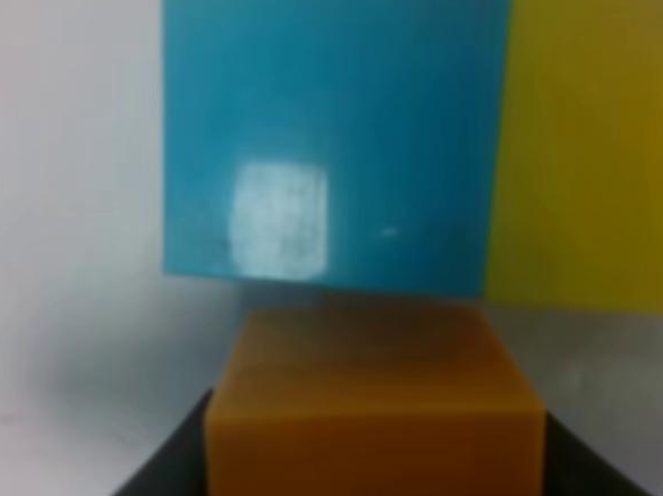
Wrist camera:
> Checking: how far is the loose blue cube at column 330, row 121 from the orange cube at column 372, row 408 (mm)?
38
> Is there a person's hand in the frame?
No, there's no hand visible.
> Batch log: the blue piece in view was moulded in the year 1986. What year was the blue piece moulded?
1986
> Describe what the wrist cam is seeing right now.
A blurry close-up of a glossy blue square face next to a yellow one, with an orange block-like object at the bottom edge against a pale grey background.
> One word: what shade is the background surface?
Grey
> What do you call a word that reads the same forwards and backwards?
A palindrome
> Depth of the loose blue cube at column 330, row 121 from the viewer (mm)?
86
